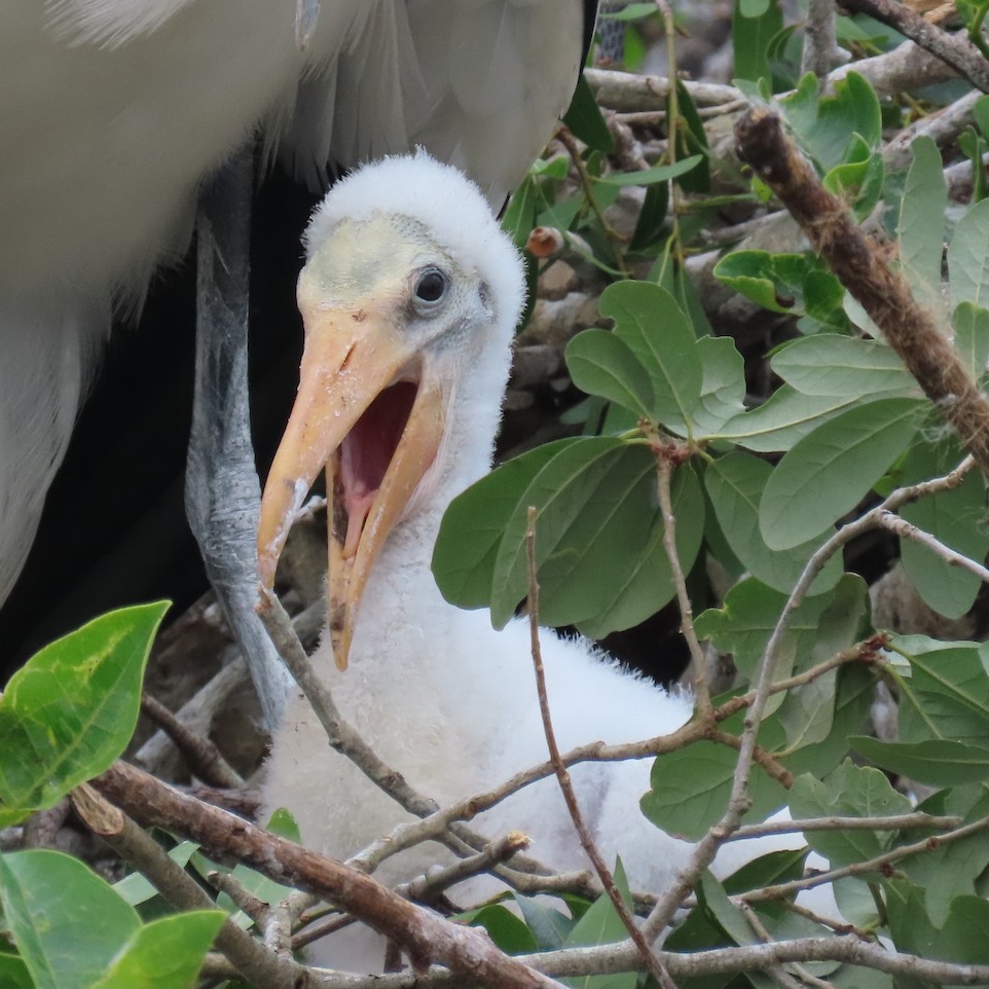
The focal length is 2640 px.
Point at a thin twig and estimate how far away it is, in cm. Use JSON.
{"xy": [762, 698], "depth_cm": 96.5}
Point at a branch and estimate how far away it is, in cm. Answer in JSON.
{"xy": [679, 574], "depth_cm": 100.8}
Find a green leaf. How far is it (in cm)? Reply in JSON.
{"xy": [598, 538], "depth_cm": 106.0}
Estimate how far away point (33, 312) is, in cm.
142.4
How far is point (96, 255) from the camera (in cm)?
137.1
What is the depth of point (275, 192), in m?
1.427
